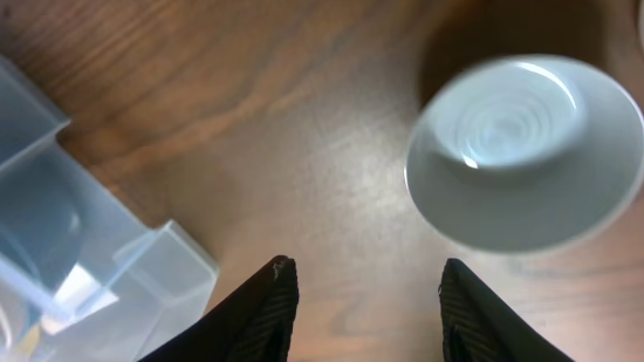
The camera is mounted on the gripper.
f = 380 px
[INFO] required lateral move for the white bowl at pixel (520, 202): right
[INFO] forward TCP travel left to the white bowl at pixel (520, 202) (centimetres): 13.8
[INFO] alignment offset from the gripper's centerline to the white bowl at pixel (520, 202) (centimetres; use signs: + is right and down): (10.0, 6.2)
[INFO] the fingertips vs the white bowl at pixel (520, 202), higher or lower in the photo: lower
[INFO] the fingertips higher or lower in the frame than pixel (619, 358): higher
